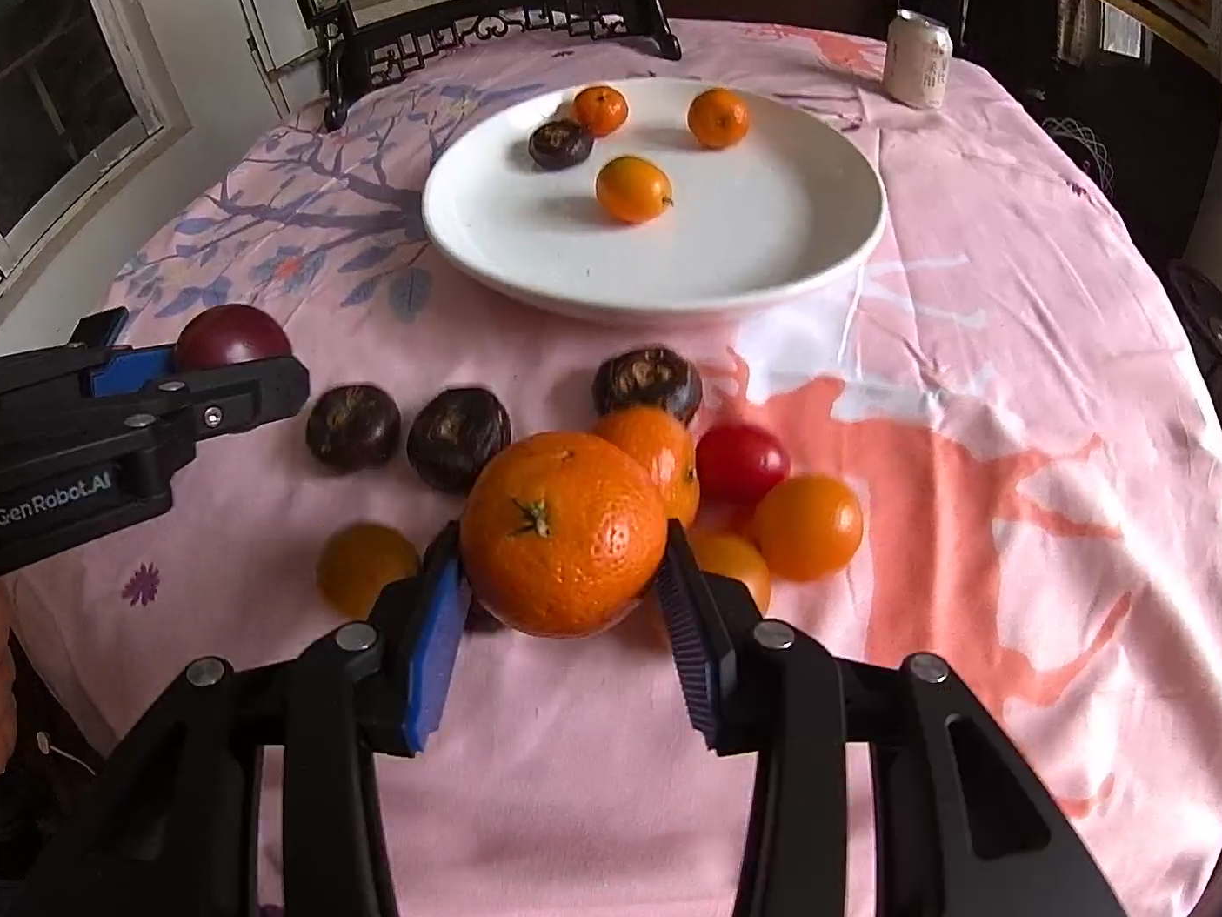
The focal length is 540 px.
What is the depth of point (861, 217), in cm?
23.1
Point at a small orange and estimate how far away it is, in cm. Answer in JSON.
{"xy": [635, 190], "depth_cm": 25.2}
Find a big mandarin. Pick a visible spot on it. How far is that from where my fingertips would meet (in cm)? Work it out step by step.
Where the fingertips would meet: at (572, 547), depth ~ 12.9 cm
Big mandarin: at (563, 528), depth ~ 9.5 cm
Ahead = object depth - fingertip depth = 9.5 - 12.9 = -3.4 cm
Right of the fingertips ~ -0.2 cm
Down from the fingertips ~ -1.3 cm
Total distance = sqrt(ahead**2 + right**2 + down**2) = sqrt((-3.4)**2 + (-0.2)**2 + (-1.3)**2) = 3.6 cm
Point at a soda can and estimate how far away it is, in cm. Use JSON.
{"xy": [920, 45], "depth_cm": 32.2}
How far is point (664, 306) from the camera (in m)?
0.20
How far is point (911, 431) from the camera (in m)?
0.18
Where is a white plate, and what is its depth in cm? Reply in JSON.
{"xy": [771, 217], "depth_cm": 26.9}
